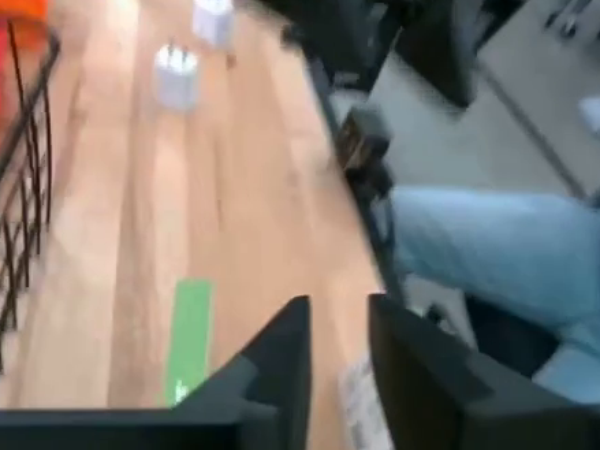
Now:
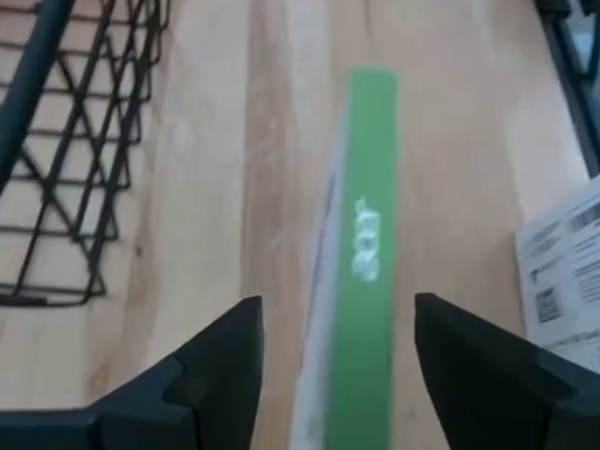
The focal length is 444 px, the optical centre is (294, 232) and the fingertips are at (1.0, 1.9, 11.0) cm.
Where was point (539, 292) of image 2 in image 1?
[352, 424]
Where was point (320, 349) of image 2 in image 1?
out of view
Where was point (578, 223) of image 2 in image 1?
[365, 372]
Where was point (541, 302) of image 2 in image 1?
[354, 434]
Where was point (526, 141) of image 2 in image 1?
[345, 298]
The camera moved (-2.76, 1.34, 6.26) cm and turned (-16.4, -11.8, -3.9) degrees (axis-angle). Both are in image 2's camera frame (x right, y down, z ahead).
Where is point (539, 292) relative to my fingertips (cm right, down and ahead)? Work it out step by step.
Match in image 1: (352, 424)
Lens distortion: small
Corrected for the turn = (352, 424) rotated by (16.4, 11.8, 3.9) degrees = (432, 298)
Parallax in x = 432 - 539 = -107 px
Pixels from centre = 432 - 294 = 138 px
Depth = (focal length * move right - pixels from centre * move ahead) / parallax = (444 * (-2.76) - 138 * 6.26) / (-107) = (-1225.44 - 863.88) / (-107) = -2089.32 / (-107) = 19.5 cm
Right of the camera = (x - centre x) * depth / focal length = (539 - 294) * 19.5 / 444 = 10.8 cm
Down from the camera = (y - centre y) * depth / focal length = (292 - 232) * 19.5 / 444 = 2.6 cm
From the fingertips = (right, down, depth) - fingertips = (10.8, 2.6, 19.5) - (1.0, 1.9, 11.0) = (9.8, 0.7, 8.5) cm
Between the fingers? no
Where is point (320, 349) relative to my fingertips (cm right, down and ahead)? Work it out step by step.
Match in image 1: out of view, so can't triangulate
Estimated depth ~ 11.0 cm
Right of the camera = (x - centre x) * depth / focal length = (320 - 294) * 11.0 / 444 = 0.6 cm
Down from the camera = (y - centre y) * depth / focal length = (349 - 232) * 11.0 / 444 = 2.9 cm
From the fingertips = (right, down, depth) - fingertips = (0.6, 2.9, 11.0) - (1.0, 1.9, 11.0) = (-0.4, 1.0, 0.0) cm
Between the fingers? yes
